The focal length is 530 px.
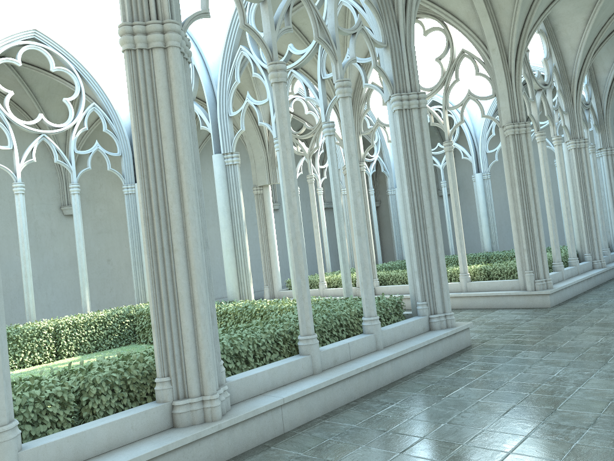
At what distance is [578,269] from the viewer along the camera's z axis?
14.0 m

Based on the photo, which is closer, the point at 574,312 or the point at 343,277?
the point at 343,277

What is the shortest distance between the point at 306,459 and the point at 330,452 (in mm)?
234

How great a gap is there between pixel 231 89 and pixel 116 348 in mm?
6371

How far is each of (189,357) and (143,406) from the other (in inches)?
22.6

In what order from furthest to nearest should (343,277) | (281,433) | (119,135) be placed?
(119,135) → (343,277) → (281,433)

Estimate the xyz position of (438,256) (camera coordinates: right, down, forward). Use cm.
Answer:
(205, 41, 830)

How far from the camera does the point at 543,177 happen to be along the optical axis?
13.2 metres

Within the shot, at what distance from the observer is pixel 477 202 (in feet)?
70.3

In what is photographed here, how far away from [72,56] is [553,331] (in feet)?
40.7

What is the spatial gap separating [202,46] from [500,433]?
10.5 metres

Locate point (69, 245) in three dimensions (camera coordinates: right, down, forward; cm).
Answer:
(-757, 47, 1693)

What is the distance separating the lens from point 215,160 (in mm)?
11416

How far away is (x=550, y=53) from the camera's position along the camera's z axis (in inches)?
574

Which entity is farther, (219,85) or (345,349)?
(219,85)

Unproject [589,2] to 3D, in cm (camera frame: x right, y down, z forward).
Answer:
(730, -589, 1373)

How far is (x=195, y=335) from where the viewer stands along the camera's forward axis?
4.88 meters

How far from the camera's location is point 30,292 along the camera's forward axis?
12.0 metres

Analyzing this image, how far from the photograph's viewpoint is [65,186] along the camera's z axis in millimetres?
16891

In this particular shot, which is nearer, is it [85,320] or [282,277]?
[85,320]

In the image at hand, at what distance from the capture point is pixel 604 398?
5.27 metres

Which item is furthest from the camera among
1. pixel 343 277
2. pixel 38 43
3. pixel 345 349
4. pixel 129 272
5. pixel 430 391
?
pixel 129 272

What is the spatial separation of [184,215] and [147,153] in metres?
0.67
